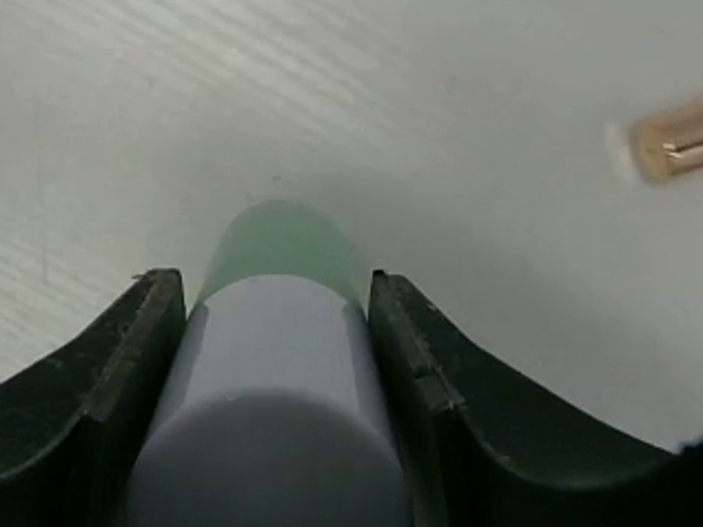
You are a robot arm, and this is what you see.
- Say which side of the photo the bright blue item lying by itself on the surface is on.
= The item lying by itself on the surface is on the right, but it is tan or copper-coloured, not bright blue.
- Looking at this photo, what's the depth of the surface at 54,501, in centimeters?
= 6.9
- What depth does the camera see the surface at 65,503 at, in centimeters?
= 7.3
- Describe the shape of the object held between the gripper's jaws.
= It looks like a cylinder with a rounded outline.
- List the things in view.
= Two dark gripper jaws, a pale grey and green object between them, a copper-coloured object at the right edge, and a light grey surface.
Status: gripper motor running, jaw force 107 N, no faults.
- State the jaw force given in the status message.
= 107 N
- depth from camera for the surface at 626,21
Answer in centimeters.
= 23.2
